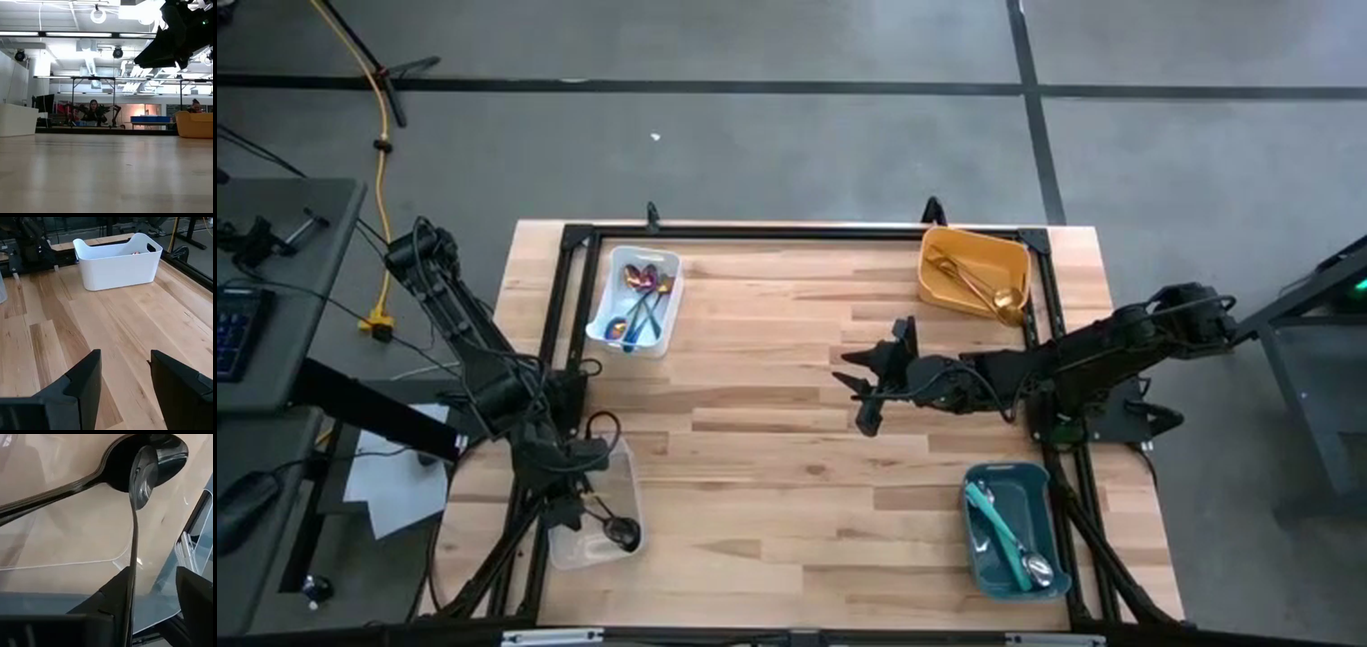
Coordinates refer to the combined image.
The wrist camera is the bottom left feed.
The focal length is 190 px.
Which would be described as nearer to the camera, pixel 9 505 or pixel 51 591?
pixel 9 505

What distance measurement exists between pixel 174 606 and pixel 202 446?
205 mm

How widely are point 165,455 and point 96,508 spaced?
7.2 cm

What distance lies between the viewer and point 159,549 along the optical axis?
0.821 ft

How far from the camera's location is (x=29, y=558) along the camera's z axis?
0.160m

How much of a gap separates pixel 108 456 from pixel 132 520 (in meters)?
0.066

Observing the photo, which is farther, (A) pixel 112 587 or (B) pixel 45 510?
(B) pixel 45 510

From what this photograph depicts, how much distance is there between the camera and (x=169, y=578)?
0.863 feet

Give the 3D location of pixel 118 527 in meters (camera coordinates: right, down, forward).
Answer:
(0.013, -0.013, 0.196)

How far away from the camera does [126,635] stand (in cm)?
7.8

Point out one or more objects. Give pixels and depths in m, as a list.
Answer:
- black spoon (143, 486): 0.139 m

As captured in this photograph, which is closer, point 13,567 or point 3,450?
point 3,450

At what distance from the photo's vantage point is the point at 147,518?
0.213 meters

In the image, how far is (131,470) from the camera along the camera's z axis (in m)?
0.129

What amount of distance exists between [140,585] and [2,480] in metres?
0.196

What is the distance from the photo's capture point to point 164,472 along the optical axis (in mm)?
145

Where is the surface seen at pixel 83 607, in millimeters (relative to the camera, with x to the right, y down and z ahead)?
(-7, 21, 63)

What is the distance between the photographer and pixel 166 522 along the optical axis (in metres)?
0.234
